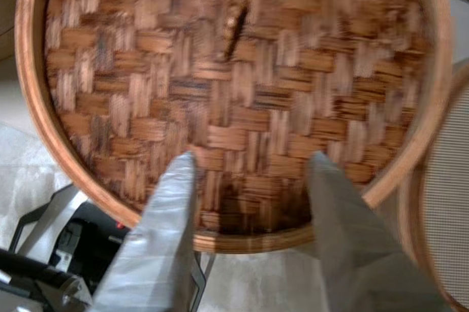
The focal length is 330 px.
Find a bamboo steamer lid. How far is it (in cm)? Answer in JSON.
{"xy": [251, 74], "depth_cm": 20.5}
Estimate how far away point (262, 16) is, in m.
0.204
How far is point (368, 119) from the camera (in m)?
0.210
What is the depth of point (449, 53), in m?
0.205
